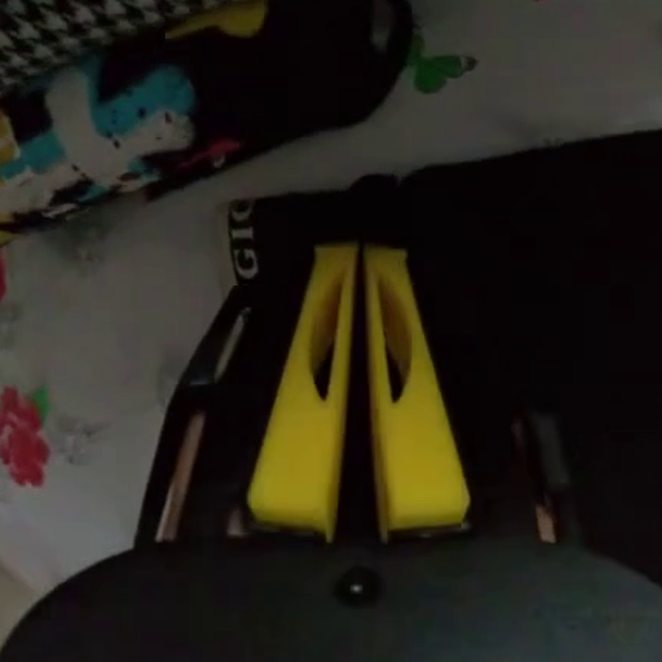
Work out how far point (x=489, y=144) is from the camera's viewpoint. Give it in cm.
22.5 cm or so.

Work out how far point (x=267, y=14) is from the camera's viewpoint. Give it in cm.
17.3 cm or so.

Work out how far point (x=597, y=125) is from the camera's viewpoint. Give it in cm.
20.5 cm or so.

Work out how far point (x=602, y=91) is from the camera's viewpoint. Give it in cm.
20.1 cm or so.

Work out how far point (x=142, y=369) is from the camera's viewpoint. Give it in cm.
30.2 cm or so.

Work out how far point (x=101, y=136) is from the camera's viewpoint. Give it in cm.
20.0 cm or so.

